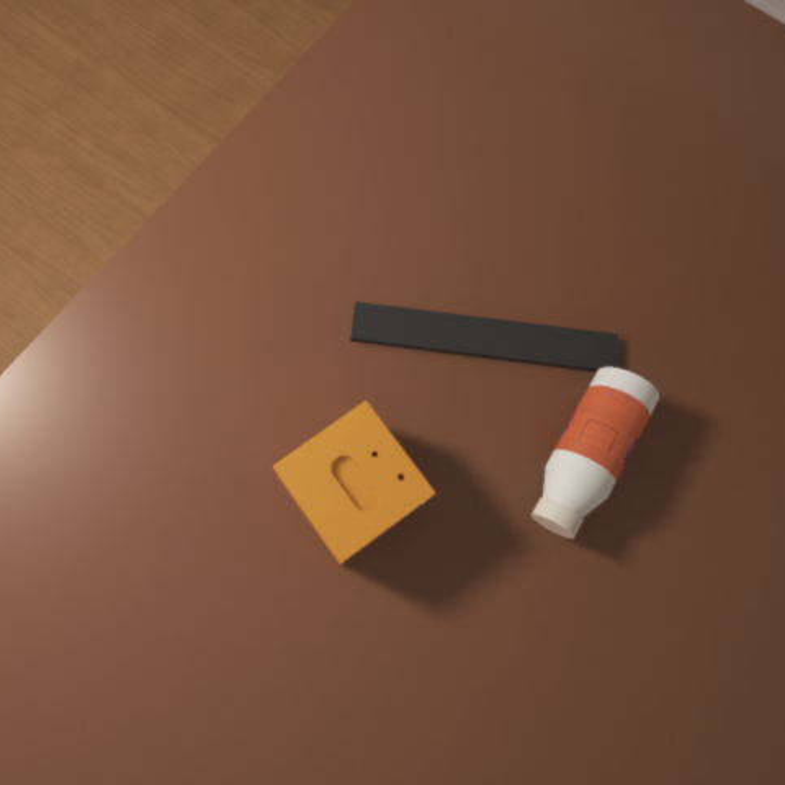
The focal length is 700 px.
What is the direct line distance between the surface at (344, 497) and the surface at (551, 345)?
19.9 cm.
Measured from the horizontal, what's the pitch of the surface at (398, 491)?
0 degrees.
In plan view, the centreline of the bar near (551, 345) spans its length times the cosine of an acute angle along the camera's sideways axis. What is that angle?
6 degrees.
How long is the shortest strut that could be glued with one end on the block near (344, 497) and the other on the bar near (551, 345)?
5.8 cm.
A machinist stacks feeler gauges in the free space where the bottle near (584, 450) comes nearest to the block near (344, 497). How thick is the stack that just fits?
6.9 cm.
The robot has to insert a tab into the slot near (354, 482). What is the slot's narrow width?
1.6 cm.
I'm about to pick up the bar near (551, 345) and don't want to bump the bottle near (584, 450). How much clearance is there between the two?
0.7 cm.
